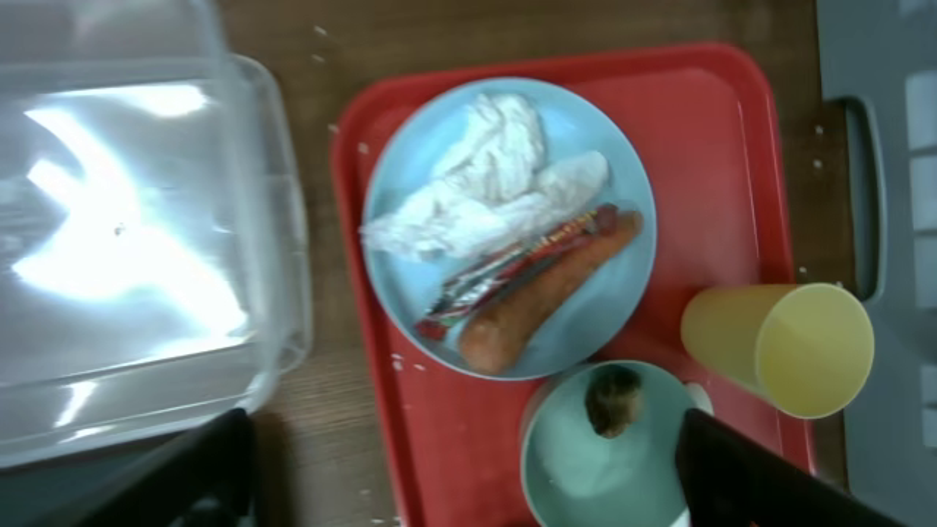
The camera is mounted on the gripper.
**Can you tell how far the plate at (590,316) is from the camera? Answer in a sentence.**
The depth of the plate at (590,316) is 31.5 centimeters.

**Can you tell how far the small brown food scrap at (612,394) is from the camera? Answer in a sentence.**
The depth of the small brown food scrap at (612,394) is 30.1 centimeters.

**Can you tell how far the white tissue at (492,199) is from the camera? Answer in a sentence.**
The depth of the white tissue at (492,199) is 28.2 centimeters.

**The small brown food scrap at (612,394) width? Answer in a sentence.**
In reality, the small brown food scrap at (612,394) is 3.3 centimeters wide.

